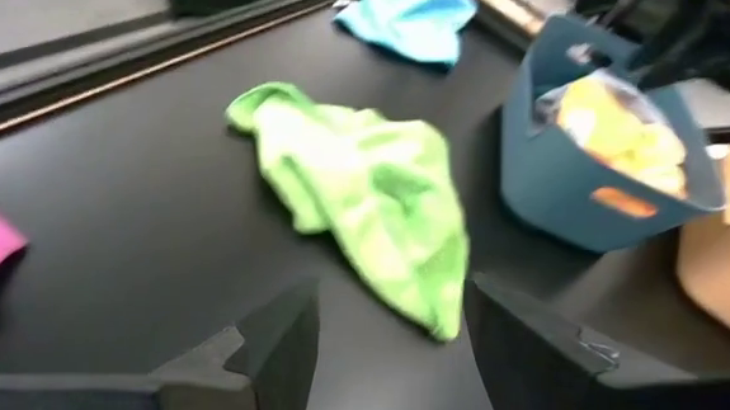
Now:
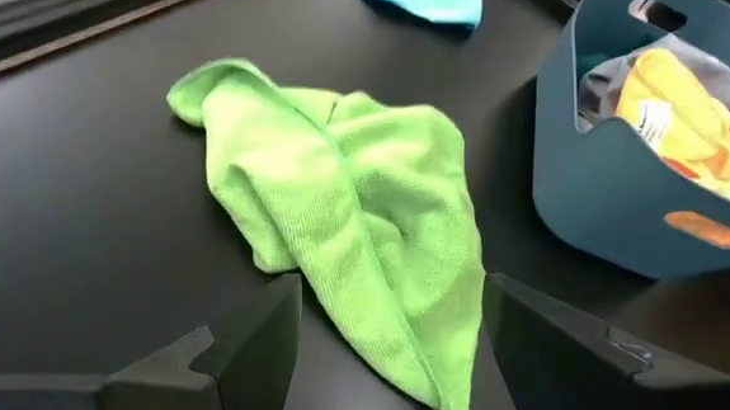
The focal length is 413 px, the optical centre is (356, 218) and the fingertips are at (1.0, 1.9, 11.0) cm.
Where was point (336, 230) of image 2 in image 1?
[358, 201]
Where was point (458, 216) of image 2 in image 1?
[446, 196]
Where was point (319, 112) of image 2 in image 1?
[342, 122]
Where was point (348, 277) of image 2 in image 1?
[367, 235]
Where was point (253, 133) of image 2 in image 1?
[295, 135]
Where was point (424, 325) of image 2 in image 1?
[423, 272]
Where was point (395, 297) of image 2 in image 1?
[400, 252]
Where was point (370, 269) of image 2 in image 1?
[382, 230]
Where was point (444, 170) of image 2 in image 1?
[435, 164]
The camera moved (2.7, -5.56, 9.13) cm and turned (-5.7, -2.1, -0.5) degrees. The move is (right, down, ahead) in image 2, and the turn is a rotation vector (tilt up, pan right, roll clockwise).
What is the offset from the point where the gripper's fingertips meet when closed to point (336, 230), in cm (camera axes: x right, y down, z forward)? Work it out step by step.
In image 1: (358, 201)
Lens distortion: small
Corrected for the turn = (358, 201) rotated by (5.7, 2.1, 0.5) degrees = (374, 160)
Disparity in y = 160 − 230 = -70 px
Pixels from centre = 160 − 218 = -58 px
Depth = (focal length × move down − pixels from centre × move ahead) / disparity = (413 × (-5.56) − (-58) × 9.13) / (-70) = (-2296.28 − (-529.54)) / (-70) = -1766.74 / (-70) = 25.2 cm
Right of the camera = (x − centre x) × depth / focal length = (336 − 356) × 25.2 / 413 = -1.2 cm
Down from the camera = (y − centre y) × depth / focal length = (230 − 218) × 25.2 / 413 = 0.7 cm
From the fingertips = (right, down, depth) − fingertips = (-1.2, 0.7, 25.2) − (1.0, 1.9, 11.0) = (-2.2, -1.2, 14.2) cm
Between the fingers? no
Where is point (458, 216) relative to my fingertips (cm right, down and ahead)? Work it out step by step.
In image 1: (446, 196)
Lens distortion: small
Corrected for the turn = (446, 196) rotated by (5.7, 2.1, 0.5) degrees = (463, 155)
Disparity in y = 155 − 216 = -61 px
Pixels from centre = 155 − 218 = -63 px
Depth = (focal length × move down − pixels from centre × move ahead) / disparity = (413 × (-5.56) − (-63) × 9.13) / (-61) = (-2296.28 − (-575.19)) / (-61) = -1721.09 / (-61) = 28.2 cm
Right of the camera = (x − centre x) × depth / focal length = (458 − 356) × 28.2 / 413 = 7.0 cm
Down from the camera = (y − centre y) × depth / focal length = (216 − 218) × 28.2 / 413 = -0.1 cm
From the fingertips = (right, down, depth) − fingertips = (7.0, -0.1, 28.2) − (1.0, 1.9, 11.0) = (6.0, -2.0, 17.2) cm
Between the fingers? no
